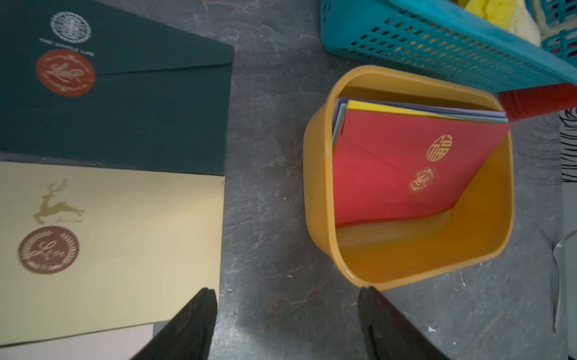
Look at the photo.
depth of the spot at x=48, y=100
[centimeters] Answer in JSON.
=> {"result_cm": 13.7}
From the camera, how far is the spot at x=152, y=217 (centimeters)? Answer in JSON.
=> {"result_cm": 15.8}
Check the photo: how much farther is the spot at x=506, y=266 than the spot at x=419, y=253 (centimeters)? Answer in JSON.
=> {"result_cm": 12.9}
